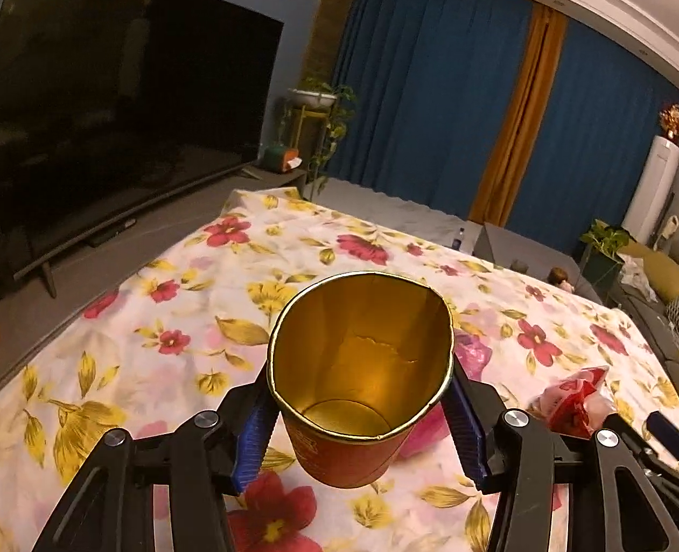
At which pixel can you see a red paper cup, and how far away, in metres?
(361, 369), 0.144 metres

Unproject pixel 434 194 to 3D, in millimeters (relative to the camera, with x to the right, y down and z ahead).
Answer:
(912, -797, 3030)

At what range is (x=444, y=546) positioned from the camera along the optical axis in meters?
0.147

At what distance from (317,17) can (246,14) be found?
1.331m

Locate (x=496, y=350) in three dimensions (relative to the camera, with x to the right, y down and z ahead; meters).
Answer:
(0.173, 0.083, 0.327)

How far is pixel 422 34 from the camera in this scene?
7.746ft

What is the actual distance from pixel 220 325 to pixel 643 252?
3.144 m

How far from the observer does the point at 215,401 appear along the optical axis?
0.708 feet

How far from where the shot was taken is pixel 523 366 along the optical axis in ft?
1.019

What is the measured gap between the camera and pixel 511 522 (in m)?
0.041

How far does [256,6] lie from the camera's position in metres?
1.277

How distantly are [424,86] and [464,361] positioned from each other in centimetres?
308.7

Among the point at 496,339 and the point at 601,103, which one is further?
the point at 601,103

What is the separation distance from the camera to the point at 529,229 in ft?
9.376

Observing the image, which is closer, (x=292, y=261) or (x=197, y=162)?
(x=292, y=261)

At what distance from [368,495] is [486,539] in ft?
0.295

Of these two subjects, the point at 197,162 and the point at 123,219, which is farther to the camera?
the point at 197,162

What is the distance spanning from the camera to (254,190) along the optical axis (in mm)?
1533

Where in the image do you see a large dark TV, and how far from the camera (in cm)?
(113, 111), 76.3 cm
